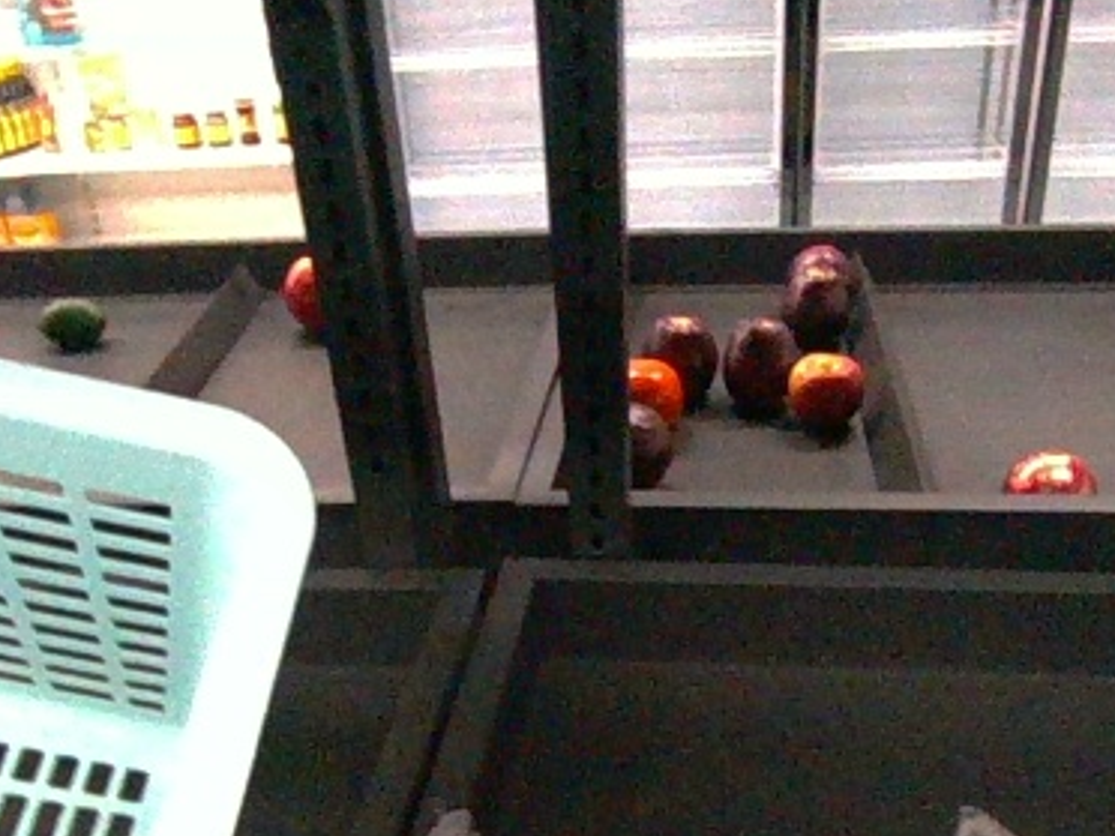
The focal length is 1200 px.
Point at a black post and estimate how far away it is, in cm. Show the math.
Position in the image: (582, 205)
Opposite edges: (550, 201), (625, 199)
Span in pixels = √((625 − 550)² + (201 − 199)²) = 75 px
Physical span ≈ 4.7 cm
Distance = focal length × physical span ÷ span in pixels = 1200 × 4.7 ÷ 75 = 75.2 cm
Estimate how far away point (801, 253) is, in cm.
134.1
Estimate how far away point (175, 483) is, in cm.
34.2
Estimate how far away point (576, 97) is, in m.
0.724
